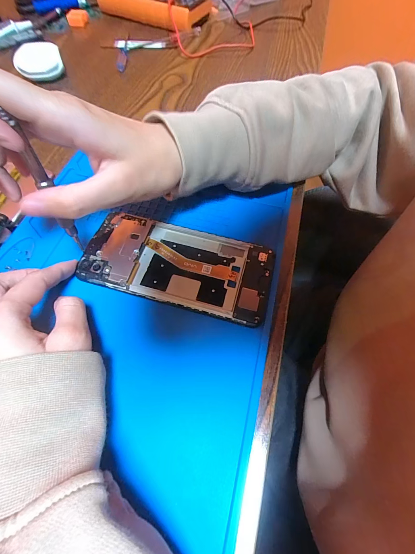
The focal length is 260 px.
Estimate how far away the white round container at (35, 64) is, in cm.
34.3
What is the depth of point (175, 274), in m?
0.203
